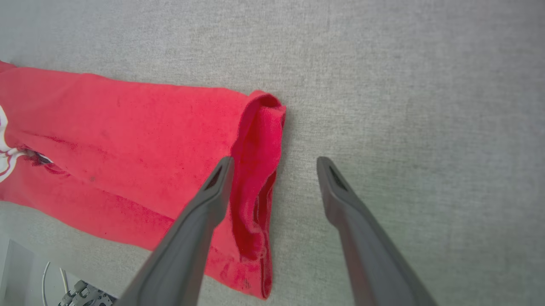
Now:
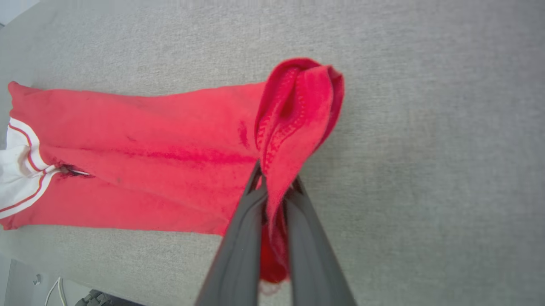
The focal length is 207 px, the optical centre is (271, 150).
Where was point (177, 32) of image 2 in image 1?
[218, 11]
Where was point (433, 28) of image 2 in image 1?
out of view
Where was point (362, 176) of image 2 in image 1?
[448, 229]
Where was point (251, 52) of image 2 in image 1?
[316, 50]
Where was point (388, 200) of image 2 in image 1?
[476, 263]
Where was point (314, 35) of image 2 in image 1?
[402, 38]
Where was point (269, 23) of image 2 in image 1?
[341, 13]
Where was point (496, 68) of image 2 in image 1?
out of view
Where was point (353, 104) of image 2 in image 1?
[448, 136]
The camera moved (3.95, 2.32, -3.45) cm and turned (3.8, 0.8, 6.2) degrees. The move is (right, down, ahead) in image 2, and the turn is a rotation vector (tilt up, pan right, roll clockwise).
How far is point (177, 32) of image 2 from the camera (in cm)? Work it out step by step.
Match in image 1: (218, 11)
Lens distortion: small
Corrected for the turn = (218, 11) rotated by (-3.8, -0.8, -6.2) degrees = (204, 36)
Parallax in x = 204 - 177 = 27 px
Pixels from centre = 204 - 271 = -67 px
Depth = (focal length * move right - pixels from centre * move ahead) / parallax = (207 * 3.95 - (-67) * (-3.45)) / 27 = (817.65 - 231.15) / 27 = 586.5 / 27 = 21.7 cm
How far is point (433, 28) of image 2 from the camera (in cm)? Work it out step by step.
Match in image 1: out of view, so can't triangulate
Estimated depth ≈ 14.7 cm
